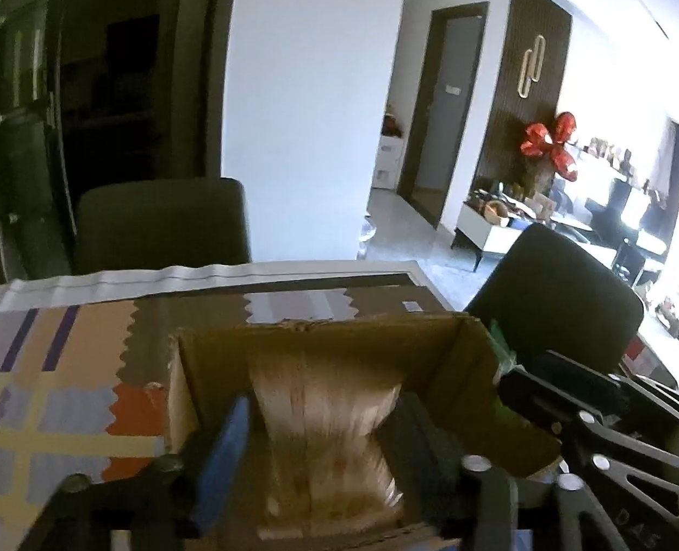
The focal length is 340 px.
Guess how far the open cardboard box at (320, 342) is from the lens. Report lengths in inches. Depth: 9.2 inches.
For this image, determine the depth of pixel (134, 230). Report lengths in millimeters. Roughly 573 millimeters.
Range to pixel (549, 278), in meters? It's roughly 0.653 meters from the lens.
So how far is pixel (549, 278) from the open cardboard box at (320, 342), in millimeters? Around 647 millimeters, point to point.
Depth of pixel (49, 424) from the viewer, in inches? I'd say 9.4 inches.
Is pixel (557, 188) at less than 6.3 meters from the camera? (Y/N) Y
